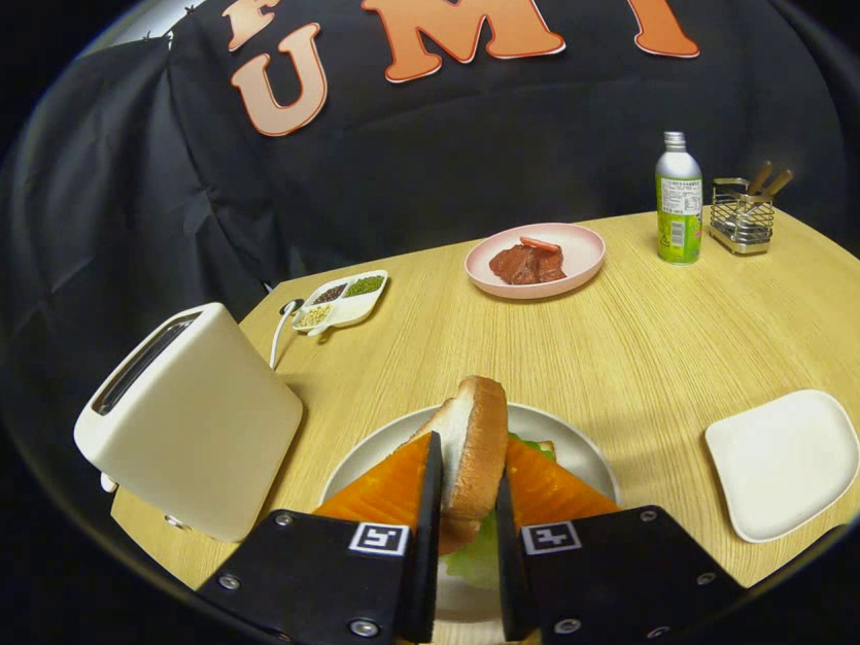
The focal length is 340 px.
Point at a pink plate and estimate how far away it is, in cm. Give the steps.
Location: (579, 239)
Edge pixels: (467, 269), (604, 252)
Span in the image = √((604 − 467)² + (269 − 252)²) = 138 px
Actual span ≈ 21.3 cm
Distance from the camera = focal length × actual span / span in the image = 340 × 21.3 / 138 = 52.5 cm
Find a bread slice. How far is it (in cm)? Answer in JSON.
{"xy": [483, 445], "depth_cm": 11.0}
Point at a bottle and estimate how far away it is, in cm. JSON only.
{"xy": [676, 167], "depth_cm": 33.3}
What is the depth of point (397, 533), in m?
0.063
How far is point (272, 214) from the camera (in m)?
0.857
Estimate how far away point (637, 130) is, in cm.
54.2
